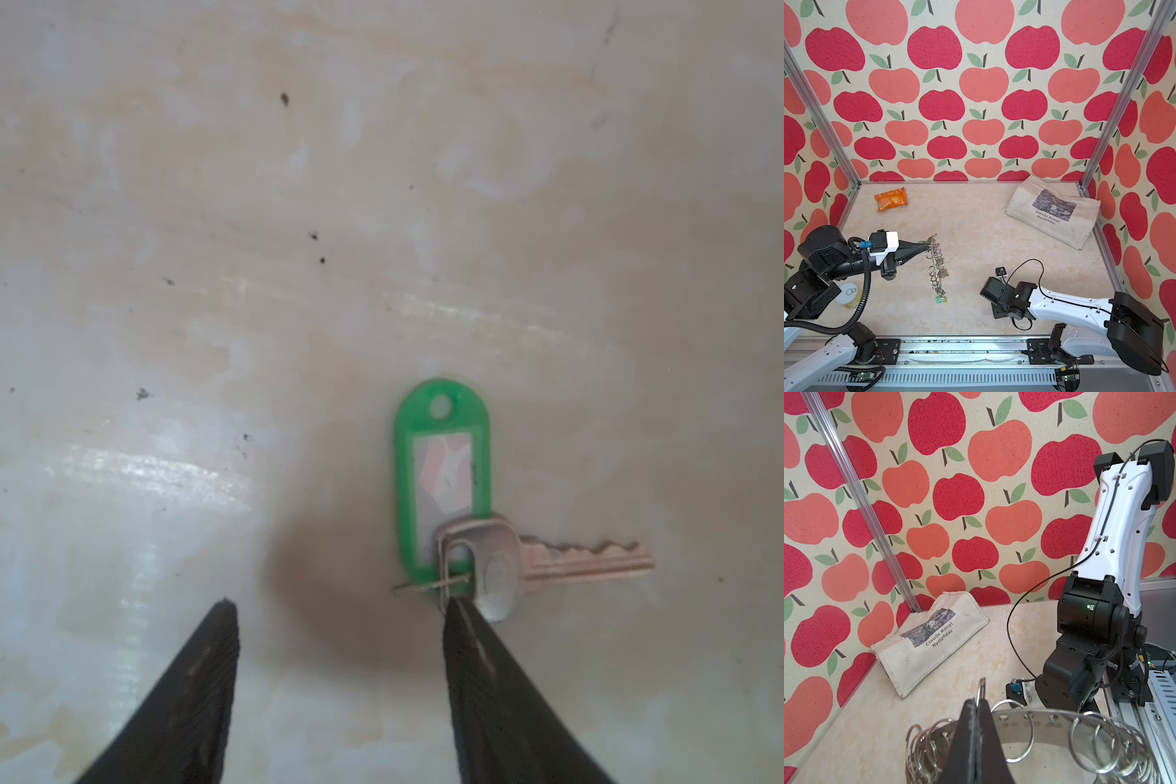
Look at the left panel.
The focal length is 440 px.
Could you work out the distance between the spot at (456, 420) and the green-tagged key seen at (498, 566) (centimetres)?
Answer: 3.6cm
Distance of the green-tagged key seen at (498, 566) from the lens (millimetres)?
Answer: 113mm
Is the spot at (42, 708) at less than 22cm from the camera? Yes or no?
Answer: yes
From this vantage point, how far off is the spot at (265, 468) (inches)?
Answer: 4.1in
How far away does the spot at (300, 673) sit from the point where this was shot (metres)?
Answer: 0.115m
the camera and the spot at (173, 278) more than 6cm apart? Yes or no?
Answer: yes
